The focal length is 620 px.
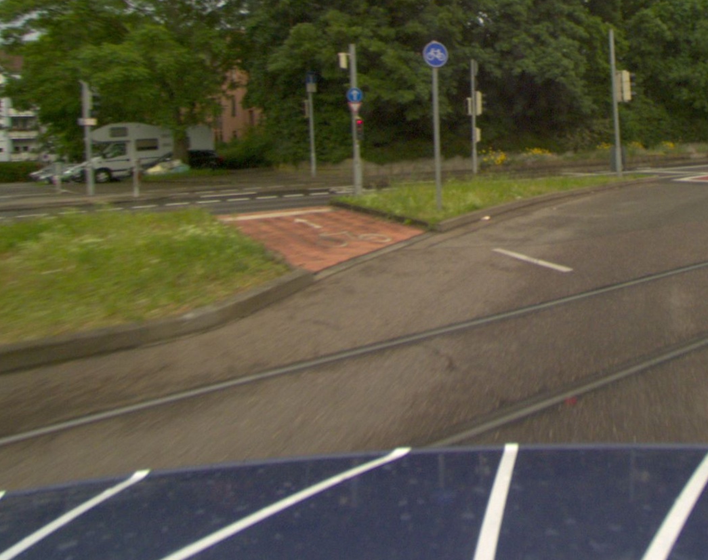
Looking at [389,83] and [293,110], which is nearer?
[389,83]

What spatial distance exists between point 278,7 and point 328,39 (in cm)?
398

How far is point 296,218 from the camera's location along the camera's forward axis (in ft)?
41.4

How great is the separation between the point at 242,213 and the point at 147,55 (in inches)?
748

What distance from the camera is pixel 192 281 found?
697 cm

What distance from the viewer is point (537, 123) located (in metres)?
27.8

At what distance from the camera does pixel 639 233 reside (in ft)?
27.0

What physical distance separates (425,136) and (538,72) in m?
5.41

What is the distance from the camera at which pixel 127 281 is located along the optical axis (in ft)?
22.1

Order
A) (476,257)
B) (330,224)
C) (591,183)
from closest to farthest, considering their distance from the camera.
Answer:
(476,257) < (330,224) < (591,183)

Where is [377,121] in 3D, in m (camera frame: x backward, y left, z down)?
(-23.92, -0.88, -6.06)

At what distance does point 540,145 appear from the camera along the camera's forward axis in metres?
23.3

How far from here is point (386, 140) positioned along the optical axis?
24.1 metres

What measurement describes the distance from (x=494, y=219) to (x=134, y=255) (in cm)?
583

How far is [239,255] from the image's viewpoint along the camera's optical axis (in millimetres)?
7724

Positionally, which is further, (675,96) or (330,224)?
(675,96)

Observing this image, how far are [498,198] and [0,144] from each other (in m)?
85.2

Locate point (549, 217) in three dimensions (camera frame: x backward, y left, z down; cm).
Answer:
(-990, -321, -93)

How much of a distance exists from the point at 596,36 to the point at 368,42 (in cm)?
1168

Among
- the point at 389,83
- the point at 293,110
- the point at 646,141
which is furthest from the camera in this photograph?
the point at 646,141

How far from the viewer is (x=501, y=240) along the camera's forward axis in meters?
9.06

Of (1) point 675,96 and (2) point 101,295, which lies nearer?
(2) point 101,295

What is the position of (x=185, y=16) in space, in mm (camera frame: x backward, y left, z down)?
(-29932, 7793, -12296)
